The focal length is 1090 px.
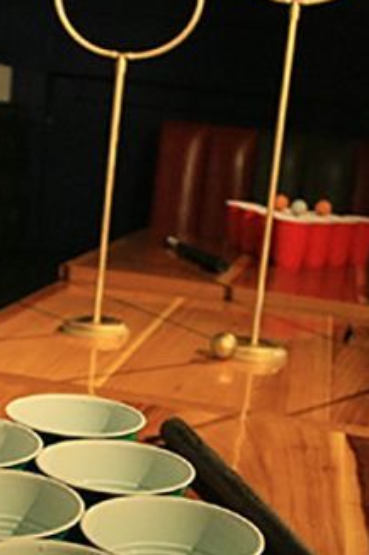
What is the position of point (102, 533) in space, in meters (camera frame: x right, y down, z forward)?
(-0.06, 0.18, 0.76)

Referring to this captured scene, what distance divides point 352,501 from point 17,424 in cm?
38

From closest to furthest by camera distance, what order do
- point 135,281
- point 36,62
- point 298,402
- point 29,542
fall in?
point 29,542
point 298,402
point 135,281
point 36,62

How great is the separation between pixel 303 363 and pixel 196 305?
1.61ft

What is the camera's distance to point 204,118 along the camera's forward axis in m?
4.99

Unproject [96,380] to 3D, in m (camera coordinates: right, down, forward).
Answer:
(-0.13, 0.15, 1.56)

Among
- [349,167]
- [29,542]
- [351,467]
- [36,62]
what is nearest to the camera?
[29,542]

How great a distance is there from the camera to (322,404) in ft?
5.05

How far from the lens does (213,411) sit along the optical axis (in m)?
1.42

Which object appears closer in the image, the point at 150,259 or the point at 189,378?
the point at 189,378

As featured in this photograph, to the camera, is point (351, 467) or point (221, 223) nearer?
point (351, 467)

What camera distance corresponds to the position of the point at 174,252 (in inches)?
112

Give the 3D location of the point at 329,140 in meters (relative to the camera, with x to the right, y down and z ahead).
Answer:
(0.57, -0.54, 4.33)

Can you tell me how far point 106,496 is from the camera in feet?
2.70

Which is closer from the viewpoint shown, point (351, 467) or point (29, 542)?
point (29, 542)

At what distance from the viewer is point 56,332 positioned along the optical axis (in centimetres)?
184

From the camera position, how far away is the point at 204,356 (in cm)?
177

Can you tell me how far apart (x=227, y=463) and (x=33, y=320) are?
84 centimetres

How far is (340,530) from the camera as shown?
3.41 feet

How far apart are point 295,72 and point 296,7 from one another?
3209 millimetres

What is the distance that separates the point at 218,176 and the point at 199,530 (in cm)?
363

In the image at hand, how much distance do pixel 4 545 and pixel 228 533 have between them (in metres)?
0.17

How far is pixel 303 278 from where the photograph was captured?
2.61 m
